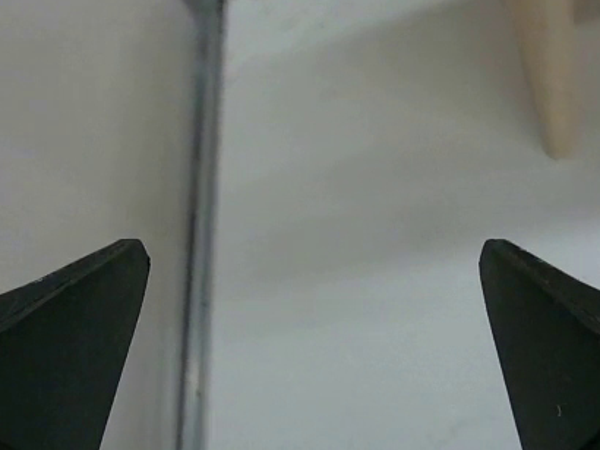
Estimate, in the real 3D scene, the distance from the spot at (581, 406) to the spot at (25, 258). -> 16.2 inches
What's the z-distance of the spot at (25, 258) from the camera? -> 16.7 inches
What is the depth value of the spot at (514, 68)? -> 18.9 inches
